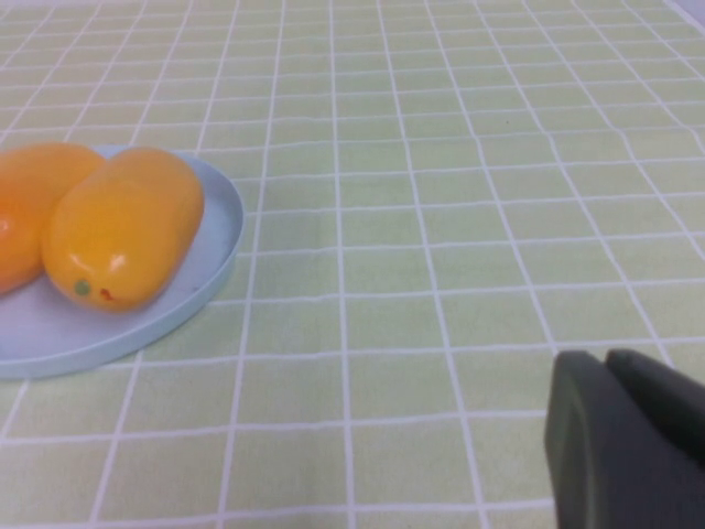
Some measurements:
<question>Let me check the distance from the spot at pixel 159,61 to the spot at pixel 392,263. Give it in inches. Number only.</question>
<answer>13.2</answer>
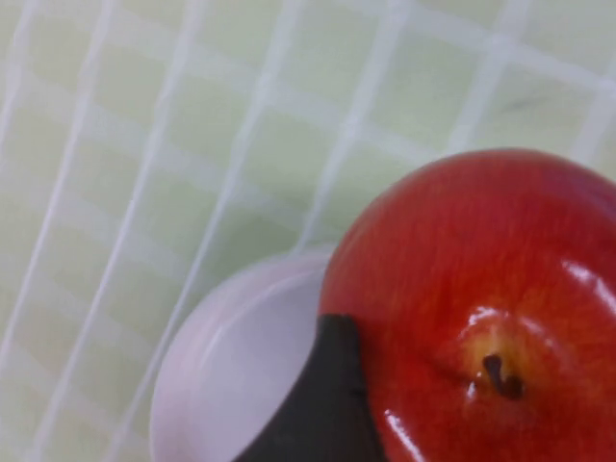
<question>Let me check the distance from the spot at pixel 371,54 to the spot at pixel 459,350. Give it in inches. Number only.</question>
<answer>6.3</answer>
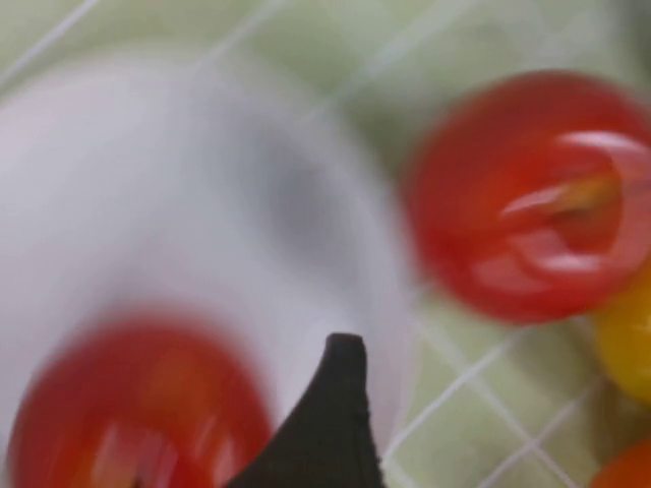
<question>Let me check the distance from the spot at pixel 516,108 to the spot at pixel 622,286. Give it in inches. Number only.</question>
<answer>2.4</answer>
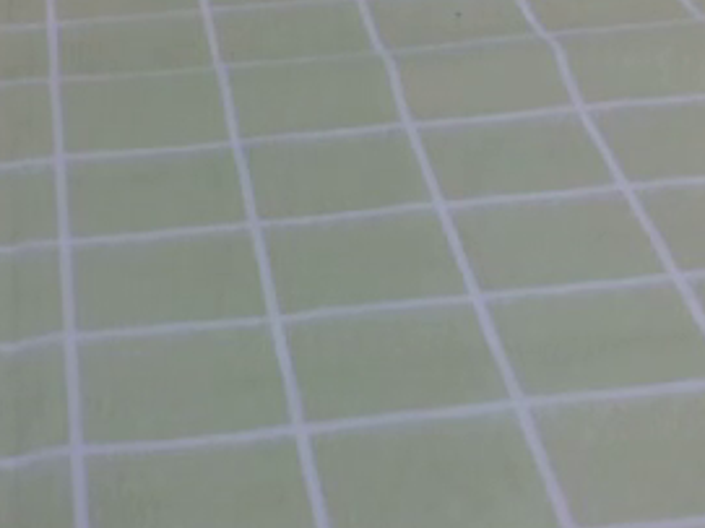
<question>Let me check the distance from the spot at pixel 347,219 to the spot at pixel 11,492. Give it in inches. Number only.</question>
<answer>4.9</answer>
